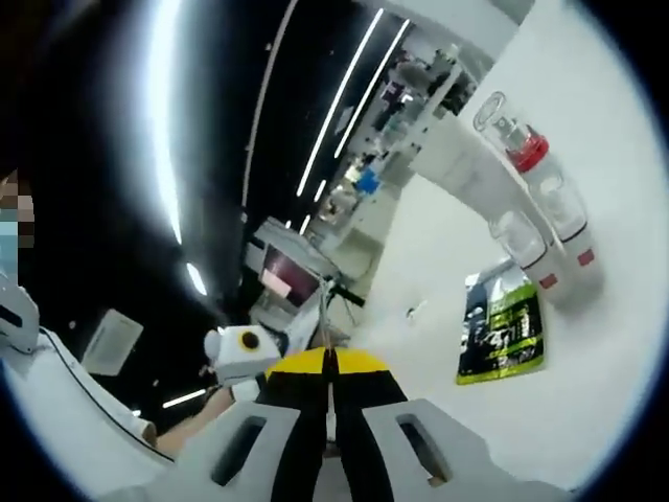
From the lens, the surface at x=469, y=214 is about 375 mm away.
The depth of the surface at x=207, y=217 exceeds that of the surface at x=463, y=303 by 375 mm.
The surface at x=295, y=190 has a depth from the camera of 5347 mm.
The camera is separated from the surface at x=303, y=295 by 837 mm.
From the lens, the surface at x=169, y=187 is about 1784 mm away.
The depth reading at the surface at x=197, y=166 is 2297 mm.
